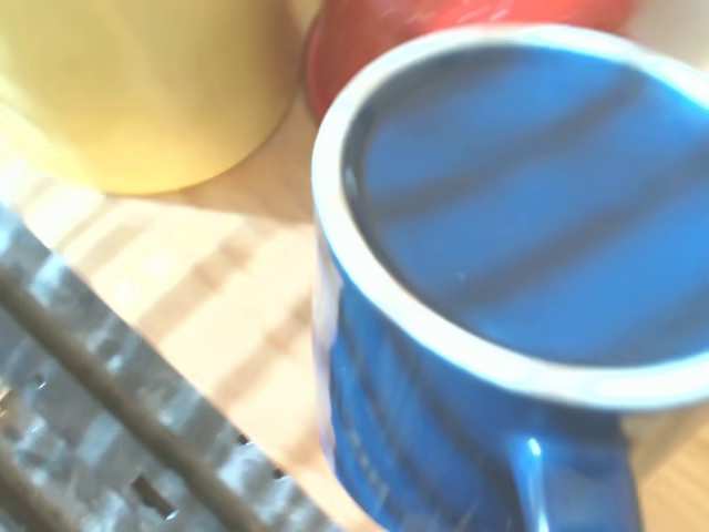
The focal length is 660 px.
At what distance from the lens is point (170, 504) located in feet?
0.848

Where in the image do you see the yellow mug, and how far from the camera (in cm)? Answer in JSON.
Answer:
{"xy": [144, 89], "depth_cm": 16.0}

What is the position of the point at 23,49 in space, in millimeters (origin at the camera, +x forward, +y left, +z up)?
(142, 72, 47)

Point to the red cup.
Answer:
(465, 17)

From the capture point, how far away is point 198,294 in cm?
19.8

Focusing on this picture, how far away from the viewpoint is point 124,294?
0.643 ft

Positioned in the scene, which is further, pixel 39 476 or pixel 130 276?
pixel 39 476

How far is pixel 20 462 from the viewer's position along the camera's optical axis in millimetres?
275

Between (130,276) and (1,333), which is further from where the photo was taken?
(1,333)

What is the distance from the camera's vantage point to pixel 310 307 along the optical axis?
7.85 inches

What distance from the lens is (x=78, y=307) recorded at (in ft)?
0.915

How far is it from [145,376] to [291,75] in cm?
14.1

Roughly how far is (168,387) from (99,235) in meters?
0.096

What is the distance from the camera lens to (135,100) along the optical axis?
162mm

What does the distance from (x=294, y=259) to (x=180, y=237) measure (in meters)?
0.035

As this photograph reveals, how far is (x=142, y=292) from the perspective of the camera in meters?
0.196

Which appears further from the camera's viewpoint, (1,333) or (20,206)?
(1,333)

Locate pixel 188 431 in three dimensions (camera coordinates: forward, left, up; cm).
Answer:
(27.1, 7.1, -6.6)

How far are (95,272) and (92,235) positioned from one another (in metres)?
0.011
